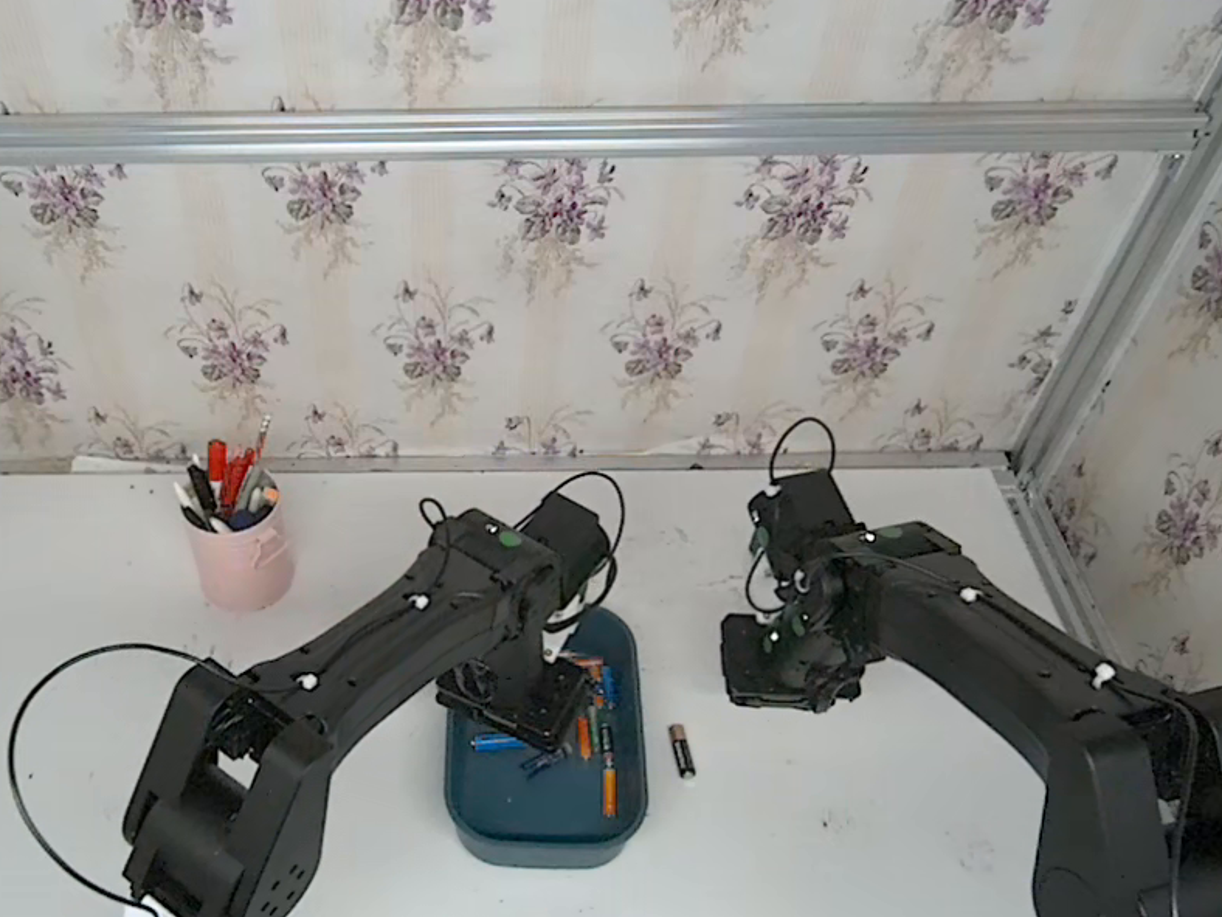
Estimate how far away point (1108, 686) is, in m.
0.548
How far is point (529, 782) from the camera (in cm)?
97.8
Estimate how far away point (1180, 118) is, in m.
0.967
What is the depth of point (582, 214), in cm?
106.3
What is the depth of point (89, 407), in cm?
120.9
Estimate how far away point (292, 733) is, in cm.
57.4
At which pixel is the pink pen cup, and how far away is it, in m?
(255, 564), 1.039 m
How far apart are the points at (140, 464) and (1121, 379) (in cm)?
102.8
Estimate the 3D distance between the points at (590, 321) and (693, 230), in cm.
13.5
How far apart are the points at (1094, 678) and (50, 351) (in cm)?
98.7
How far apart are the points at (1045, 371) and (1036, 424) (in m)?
0.064
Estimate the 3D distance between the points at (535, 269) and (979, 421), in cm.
53.9
